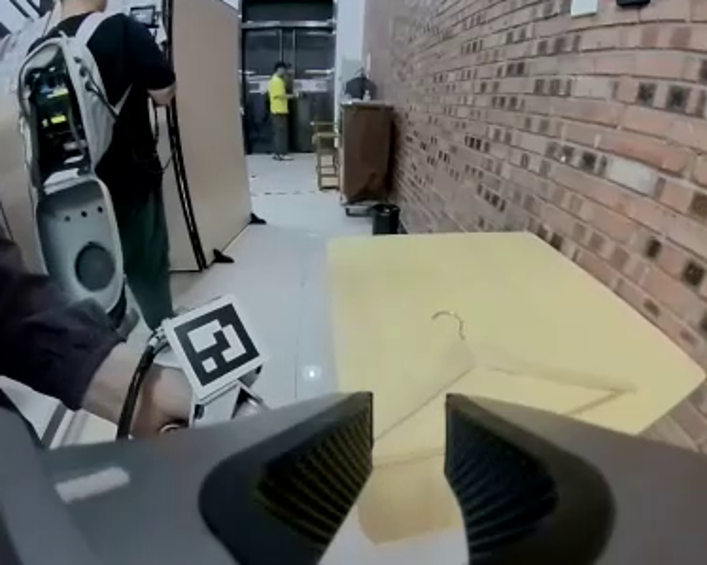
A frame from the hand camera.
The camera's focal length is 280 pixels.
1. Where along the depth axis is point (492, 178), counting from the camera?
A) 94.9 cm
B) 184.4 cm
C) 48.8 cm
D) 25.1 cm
A
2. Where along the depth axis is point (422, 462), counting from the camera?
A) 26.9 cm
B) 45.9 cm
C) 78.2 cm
A
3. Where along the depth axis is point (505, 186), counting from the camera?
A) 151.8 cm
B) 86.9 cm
B
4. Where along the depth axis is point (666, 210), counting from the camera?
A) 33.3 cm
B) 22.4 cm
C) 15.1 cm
A
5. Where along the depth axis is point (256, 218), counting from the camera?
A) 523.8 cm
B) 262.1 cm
B
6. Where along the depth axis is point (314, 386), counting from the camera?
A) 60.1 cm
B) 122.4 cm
B
